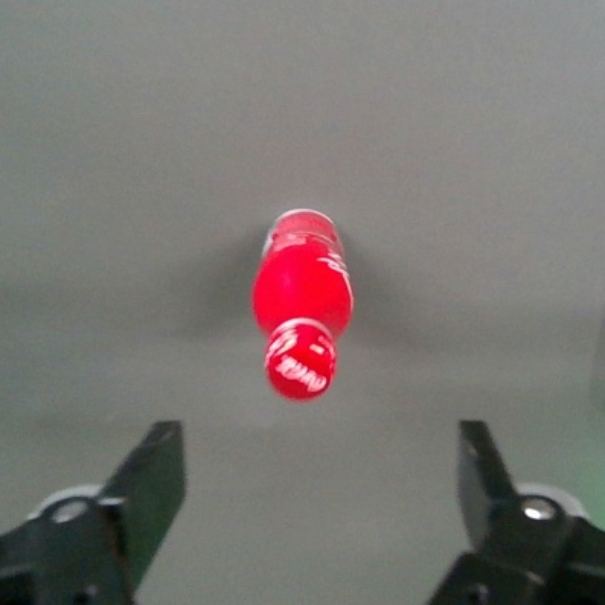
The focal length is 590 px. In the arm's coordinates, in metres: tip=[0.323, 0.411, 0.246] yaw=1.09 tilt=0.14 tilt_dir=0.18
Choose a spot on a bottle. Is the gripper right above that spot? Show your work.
Bottle: pixel (304, 293)
Spot straight below the gripper: (308, 322)
Error right in the image: about -0.002 m
Error up in the image: about -0.001 m
Image right, in the arm's axes = (cos(yaw), sin(yaw)) = (cos(1.09), sin(1.09)) = (0.462, 0.887)
Image up, in the arm's axes = (-sin(yaw), cos(yaw)) = (-0.887, 0.462)
Move = error right * image right + error up * image up = -0.002 * (0.462, 0.887) + (-0.001) * (-0.887, 0.462) = (0.000, -0.002) m
New position = tip + move = (0.323, 0.411) + (0.000, -0.002) = (0.323, 0.409) m
Distance to move = sqrt(0.000^2 + (-0.002)^2) = 0.002 m
Lined up (within 0.02 m)? 0.002 < 0.02, so yes
